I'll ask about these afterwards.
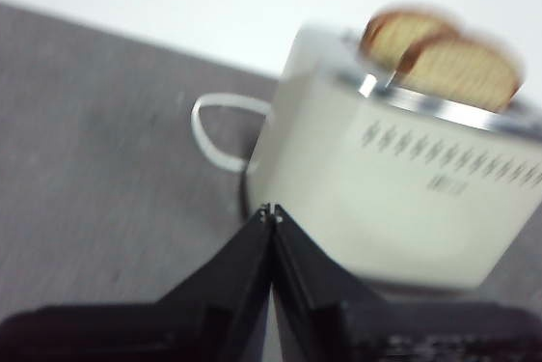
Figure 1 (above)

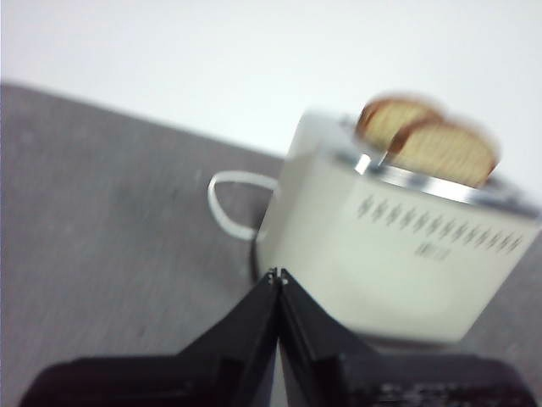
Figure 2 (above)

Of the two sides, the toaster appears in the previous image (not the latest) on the right.
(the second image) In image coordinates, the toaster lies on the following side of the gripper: right.
